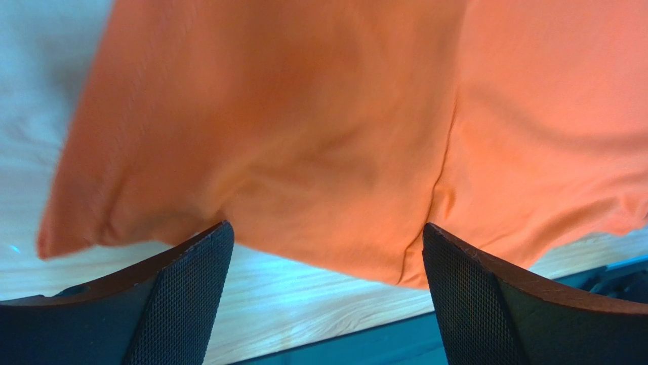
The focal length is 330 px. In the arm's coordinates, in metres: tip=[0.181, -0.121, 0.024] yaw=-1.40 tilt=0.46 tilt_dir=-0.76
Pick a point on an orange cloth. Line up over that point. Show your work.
Orange cloth: at (325, 122)
Spot straight below the gripper: (311, 201)
Error right in the picture ≈ 0.007 m
Error up in the picture ≈ 0.042 m
Picture right, in the arm's axes = (cos(yaw), sin(yaw)) = (cos(-1.40), sin(-1.40)) = (0.170, -0.985)
Picture up, in the arm's axes = (-sin(yaw), cos(yaw)) = (0.985, 0.170)
Move = error right · picture right + error up · picture up = 0.007 · (0.170, -0.985) + 0.042 · (0.985, 0.170) = (0.043, 0.000) m
Goal = tip + move = (0.181, -0.121) + (0.043, 0.000) = (0.224, -0.121) m
Distance to move = √(0.043² + 0.000²) = 0.043 m
Lined up before the move (within 0.02 m)? 0.043 ≥ 0.02, so no
